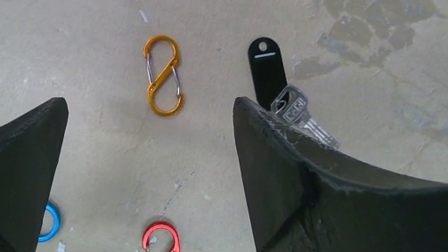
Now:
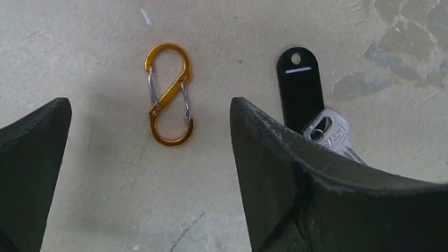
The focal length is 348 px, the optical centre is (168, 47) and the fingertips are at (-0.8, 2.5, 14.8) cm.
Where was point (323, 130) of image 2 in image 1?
[287, 102]
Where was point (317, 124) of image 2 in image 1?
[282, 97]
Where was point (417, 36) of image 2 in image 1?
[359, 27]
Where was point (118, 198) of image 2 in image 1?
[123, 160]
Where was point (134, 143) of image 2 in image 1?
[135, 115]
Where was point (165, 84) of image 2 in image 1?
[160, 67]
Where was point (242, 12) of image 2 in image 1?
[219, 11]
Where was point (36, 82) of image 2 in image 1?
[58, 68]
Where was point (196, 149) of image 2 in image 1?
[186, 119]
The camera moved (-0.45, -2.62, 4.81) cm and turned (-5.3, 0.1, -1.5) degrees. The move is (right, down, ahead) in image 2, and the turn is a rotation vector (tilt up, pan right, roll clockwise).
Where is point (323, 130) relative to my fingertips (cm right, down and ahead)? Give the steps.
Same point in image 1: (287, 102)
Lens distortion: small
Corrected for the turn = (287, 102) rotated by (5.3, -0.1, 1.5) degrees = (284, 72)
Shift in y = 72 − 130 = -58 px
Pixels from centre = 72 − 47 = 25 px
Depth = (focal length × move down − pixels from centre × move ahead) ÷ shift = (348 × (-2.62) − 25 × 4.81) ÷ (-58) = (-911.76 − 120.25) ÷ (-58) = -1032.01 ÷ (-58) = 17.8 cm
Right of the camera = (x − centre x) × depth ÷ focal length = (323 − 168) × 17.8 ÷ 348 = 7.9 cm
Down from the camera = (y − centre y) × depth ÷ focal length = (130 − 47) × 17.8 ÷ 348 = 4.2 cm
Offset = (right, down, depth) − fingertips = (7.9, 4.2, 17.8) − (-0.8, 2.5, 14.8) = (8.7, 1.7, 3.0) cm
Is that point where the fingertips would close? no
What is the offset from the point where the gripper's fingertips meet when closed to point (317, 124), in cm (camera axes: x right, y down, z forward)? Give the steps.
Same point in image 1: (282, 97)
Lens distortion: small
Corrected for the turn = (282, 97) rotated by (5.3, -0.1, 1.5) degrees = (279, 67)
Shift in y = 67 − 124 = -57 px
Pixels from centre = 67 − 47 = 20 px
Depth = (focal length × move down − pixels from centre × move ahead) ÷ shift = (348 × (-2.62) − 20 × 4.81) ÷ (-57) = (-911.76 − 96.2) ÷ (-57) = -1007.96 ÷ (-57) = 17.7 cm
Right of the camera = (x − centre x) × depth ÷ focal length = (317 − 168) × 17.7 ÷ 348 = 7.6 cm
Down from the camera = (y − centre y) × depth ÷ focal length = (124 − 47) × 17.7 ÷ 348 = 3.9 cm
Offset = (right, down, depth) − fingertips = (7.6, 3.9, 17.7) − (-0.8, 2.5, 14.8) = (8.4, 1.4, 2.9) cm
Is that point where the fingertips would close? no
